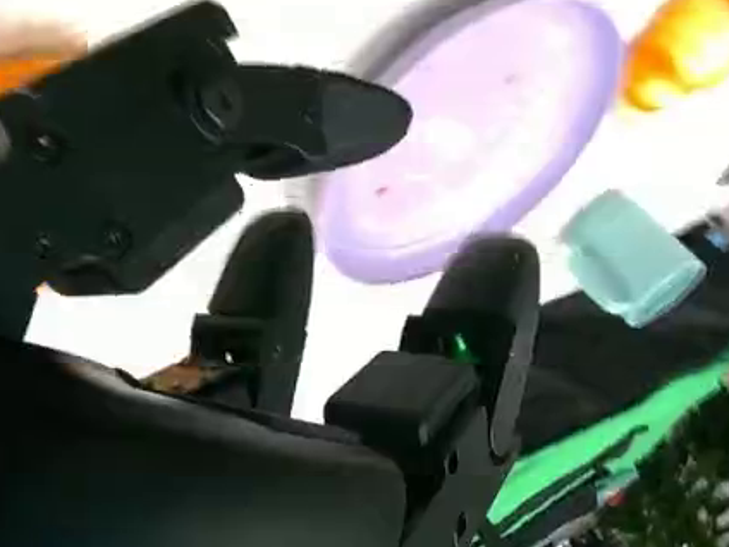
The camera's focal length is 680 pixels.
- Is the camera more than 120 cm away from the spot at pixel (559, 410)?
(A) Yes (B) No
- (B)
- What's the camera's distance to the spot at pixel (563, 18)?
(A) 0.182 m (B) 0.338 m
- (B)
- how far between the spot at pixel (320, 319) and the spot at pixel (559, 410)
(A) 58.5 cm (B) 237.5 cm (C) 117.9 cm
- (A)
